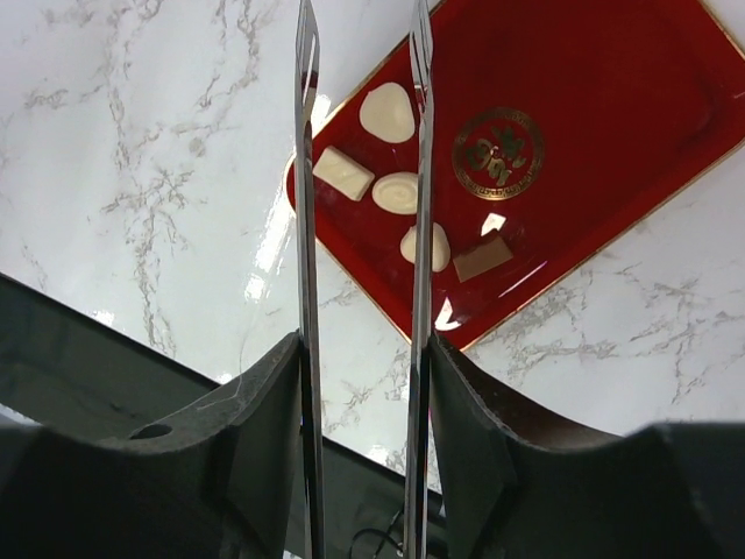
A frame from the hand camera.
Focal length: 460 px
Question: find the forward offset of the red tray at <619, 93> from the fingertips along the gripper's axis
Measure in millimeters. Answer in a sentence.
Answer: For the fingertips to be even with the red tray at <619, 93>, the arm must advance 168 mm.

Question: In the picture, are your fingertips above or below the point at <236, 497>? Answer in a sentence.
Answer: In the picture, the fingertips are above the point at <236, 497>.

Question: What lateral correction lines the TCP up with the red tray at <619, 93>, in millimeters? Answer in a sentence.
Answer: To line the gripper up with the red tray at <619, 93>, it needs to move 147 mm right.

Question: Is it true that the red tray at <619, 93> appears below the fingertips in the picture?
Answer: No.

